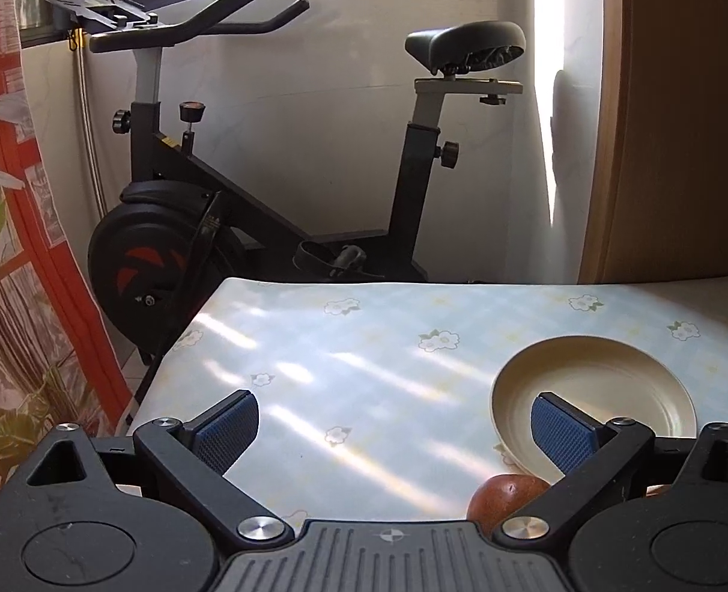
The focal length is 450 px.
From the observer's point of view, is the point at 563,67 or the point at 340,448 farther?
the point at 563,67

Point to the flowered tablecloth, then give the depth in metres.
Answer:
[340, 365], 0.462 metres

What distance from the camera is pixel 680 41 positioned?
1.225ft

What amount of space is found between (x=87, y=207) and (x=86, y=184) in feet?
0.22

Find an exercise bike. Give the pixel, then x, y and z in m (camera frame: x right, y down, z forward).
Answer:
(256, 219), at (-0.223, -0.158, 0.902)

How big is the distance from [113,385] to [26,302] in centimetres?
28.2

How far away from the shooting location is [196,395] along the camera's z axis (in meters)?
0.44

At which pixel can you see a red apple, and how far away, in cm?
(507,496), 25.1 cm

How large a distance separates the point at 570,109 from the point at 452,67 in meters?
0.21

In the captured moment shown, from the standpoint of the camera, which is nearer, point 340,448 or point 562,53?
point 340,448

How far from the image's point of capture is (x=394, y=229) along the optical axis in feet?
2.92

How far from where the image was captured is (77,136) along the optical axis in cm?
102.0

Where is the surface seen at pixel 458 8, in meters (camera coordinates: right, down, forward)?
(0.210, -0.670, 0.870)

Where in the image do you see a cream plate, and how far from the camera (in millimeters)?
(591,394), 376 millimeters

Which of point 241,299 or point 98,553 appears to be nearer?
point 98,553

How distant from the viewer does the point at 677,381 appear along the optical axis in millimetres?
340

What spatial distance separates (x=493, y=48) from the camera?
0.66 metres

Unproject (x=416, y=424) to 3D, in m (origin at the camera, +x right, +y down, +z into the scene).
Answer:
(0.046, 0.114, 0.385)

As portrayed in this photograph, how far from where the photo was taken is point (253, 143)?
43.05 inches

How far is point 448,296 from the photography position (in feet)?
1.81

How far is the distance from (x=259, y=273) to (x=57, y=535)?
95.0 centimetres
